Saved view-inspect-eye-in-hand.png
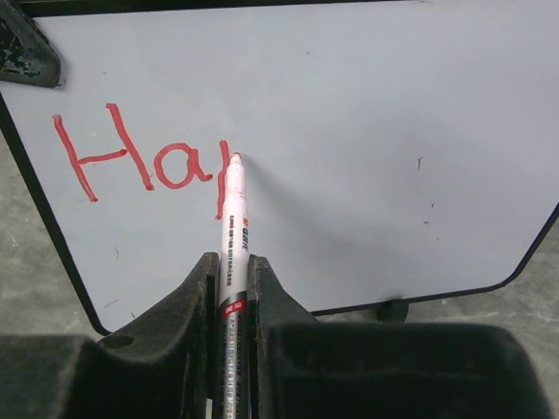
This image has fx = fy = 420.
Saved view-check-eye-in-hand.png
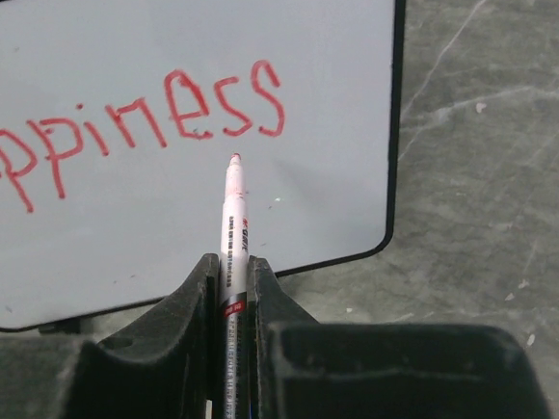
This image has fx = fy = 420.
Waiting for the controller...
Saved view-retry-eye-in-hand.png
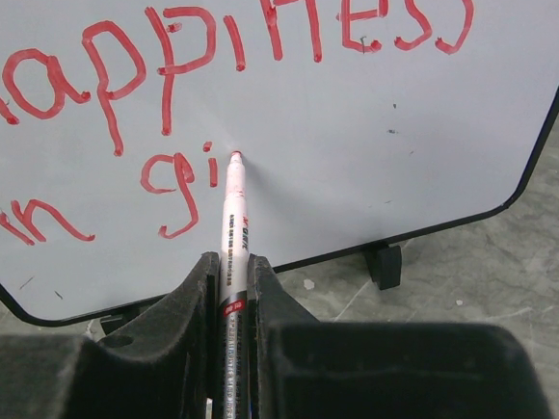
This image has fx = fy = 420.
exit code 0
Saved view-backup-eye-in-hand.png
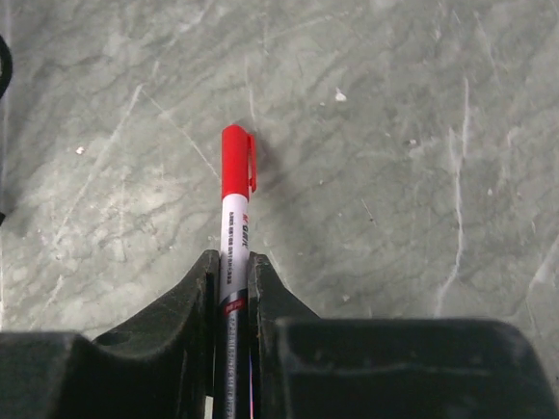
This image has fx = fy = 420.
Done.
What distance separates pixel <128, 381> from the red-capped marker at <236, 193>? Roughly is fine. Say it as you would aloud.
One hundred eighteen millimetres.
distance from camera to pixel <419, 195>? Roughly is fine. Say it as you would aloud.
One hundred seventy-eight millimetres.
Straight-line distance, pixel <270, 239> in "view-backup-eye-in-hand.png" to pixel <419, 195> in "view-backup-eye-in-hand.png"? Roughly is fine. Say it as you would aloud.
Sixty-six millimetres.
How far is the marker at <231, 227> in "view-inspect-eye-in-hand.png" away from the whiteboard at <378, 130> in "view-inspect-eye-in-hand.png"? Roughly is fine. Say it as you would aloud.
Ninety-seven millimetres.
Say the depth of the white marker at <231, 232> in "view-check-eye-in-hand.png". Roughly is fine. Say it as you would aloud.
One hundred forty-nine millimetres.
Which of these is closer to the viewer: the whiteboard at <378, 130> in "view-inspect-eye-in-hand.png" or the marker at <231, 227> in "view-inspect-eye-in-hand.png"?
The marker.
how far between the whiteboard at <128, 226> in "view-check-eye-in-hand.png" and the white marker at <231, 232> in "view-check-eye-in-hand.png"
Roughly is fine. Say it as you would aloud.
One hundred twenty-nine millimetres.
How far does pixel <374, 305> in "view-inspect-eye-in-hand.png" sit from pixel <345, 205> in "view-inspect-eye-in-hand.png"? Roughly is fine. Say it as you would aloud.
One hundred six millimetres.
